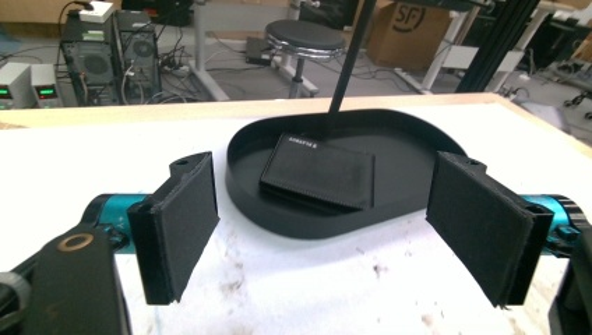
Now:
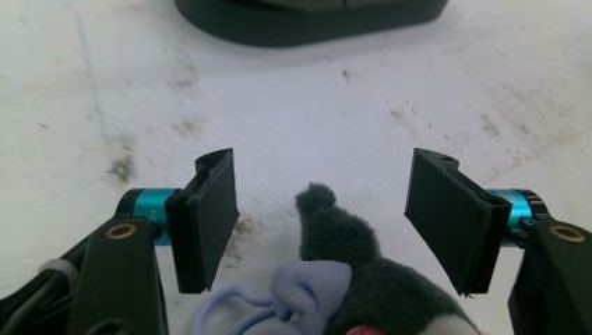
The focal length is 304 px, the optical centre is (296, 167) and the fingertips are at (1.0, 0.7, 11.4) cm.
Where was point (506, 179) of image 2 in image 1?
out of view
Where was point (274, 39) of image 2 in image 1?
[312, 233]
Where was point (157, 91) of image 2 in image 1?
[209, 295]
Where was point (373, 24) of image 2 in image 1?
[398, 211]
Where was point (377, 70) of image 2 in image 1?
[405, 263]
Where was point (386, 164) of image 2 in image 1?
out of view
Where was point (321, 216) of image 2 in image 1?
out of view
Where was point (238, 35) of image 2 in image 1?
[281, 229]
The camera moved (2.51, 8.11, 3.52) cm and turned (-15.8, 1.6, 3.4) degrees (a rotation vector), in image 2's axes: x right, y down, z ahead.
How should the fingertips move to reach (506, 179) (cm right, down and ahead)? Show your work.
Same point in image 1: out of view, so can't triangulate
Depth ≈ 20.0 cm
Right of the camera ≈ 14.0 cm
Down from the camera ≈ 0.8 cm
From the fingertips = (right, down, depth) - fingertips = (14.0, 0.8, 20.0) - (1.0, 0.7, 11.4) = (13.0, 0.1, 8.6) cm
Between the fingers? no
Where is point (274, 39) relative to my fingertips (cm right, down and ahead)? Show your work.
Same point in image 1: (312, 233)
Lens distortion: small
Corrected for the turn = (312, 233) rotated by (15.8, -1.6, -3.4) degrees = (305, 147)
Parallax in y = 147 - 39 = 108 px
Pixels from centre = 147 - 167 = -20 px
Depth = (focal length * move down - pixels from centre * move ahead) / parallax = (304 * 8.11 - (-20) * 3.52) / 108 = (2465.44 - (-70.4)) / 108 = 2535.84 / 108 = 23.5 cm
Right of the camera = (x - centre x) * depth / focal length = (274 - 296) * 23.5 / 304 = -1.7 cm
Down from the camera = (y - centre y) * depth / focal length = (39 - 167) * 23.5 / 304 = -9.9 cm
From the fingertips = (right, down, depth) - fingertips = (-1.7, -9.9, 23.5) - (1.0, 0.7, 11.4) = (-2.7, -10.6, 12.1) cm
Between the fingers? no
